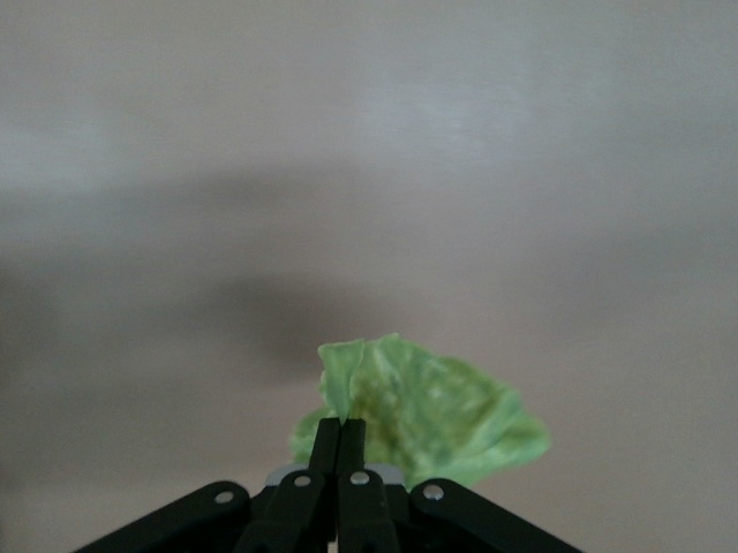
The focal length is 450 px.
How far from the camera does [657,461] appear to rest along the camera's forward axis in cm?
47.2

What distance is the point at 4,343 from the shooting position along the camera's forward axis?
16.08 inches

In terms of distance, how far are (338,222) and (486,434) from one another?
25.9 cm

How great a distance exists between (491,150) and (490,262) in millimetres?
98

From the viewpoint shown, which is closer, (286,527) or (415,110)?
(286,527)

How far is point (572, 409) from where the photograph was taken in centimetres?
45.0

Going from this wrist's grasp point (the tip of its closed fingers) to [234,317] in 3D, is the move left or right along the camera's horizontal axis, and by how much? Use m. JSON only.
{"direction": "left", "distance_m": 0.115}

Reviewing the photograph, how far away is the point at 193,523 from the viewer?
0.098 meters

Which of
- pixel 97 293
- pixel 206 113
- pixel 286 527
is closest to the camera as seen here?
pixel 286 527

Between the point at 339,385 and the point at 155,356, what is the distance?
31.5 cm

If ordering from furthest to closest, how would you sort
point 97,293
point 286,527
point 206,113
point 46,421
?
1. point 46,421
2. point 97,293
3. point 206,113
4. point 286,527

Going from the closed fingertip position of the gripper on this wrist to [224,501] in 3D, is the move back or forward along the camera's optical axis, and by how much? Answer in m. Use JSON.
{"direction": "back", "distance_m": 0.058}

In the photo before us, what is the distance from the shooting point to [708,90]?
1.223 feet

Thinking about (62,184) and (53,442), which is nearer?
(62,184)

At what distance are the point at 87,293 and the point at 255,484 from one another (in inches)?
9.82

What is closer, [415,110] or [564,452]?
[415,110]

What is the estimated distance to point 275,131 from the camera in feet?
1.209

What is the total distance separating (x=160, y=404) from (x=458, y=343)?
29.4 centimetres

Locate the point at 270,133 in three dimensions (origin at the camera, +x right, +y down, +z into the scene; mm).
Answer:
(-84, -120, 369)

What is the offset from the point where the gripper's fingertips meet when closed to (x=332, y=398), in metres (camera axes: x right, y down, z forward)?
(-0.004, -0.015, 0.002)

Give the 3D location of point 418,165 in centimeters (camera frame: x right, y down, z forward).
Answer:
(3.9, -9.6, 38.0)

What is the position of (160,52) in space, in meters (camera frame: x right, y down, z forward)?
(-0.167, -0.179, 0.349)

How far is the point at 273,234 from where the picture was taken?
391mm

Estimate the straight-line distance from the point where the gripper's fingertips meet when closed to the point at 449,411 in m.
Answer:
0.042

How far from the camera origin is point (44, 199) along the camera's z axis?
0.375 metres

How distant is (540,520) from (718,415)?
0.216m

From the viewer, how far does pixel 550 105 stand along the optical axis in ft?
1.217
